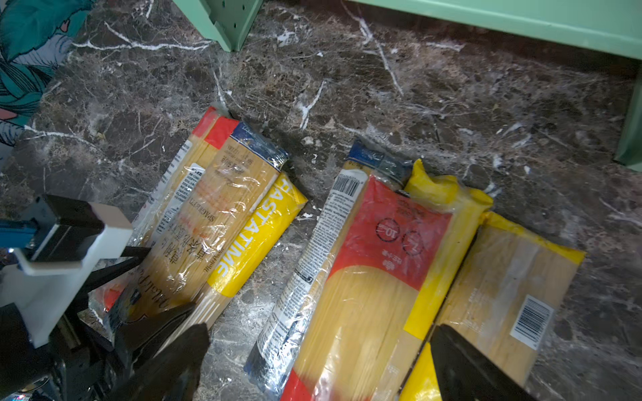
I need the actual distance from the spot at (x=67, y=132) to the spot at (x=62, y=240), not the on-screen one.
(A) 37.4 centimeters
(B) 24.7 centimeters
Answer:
(A)
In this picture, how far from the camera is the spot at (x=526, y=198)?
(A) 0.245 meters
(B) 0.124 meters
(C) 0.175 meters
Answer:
(A)
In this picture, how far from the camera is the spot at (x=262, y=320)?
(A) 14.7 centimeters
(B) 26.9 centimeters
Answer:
(B)
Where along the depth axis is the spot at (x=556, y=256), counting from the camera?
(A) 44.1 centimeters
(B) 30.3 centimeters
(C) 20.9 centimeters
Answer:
(C)
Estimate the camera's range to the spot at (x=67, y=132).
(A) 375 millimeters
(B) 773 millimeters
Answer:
(A)
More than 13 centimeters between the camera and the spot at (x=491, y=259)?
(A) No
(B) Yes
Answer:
(B)
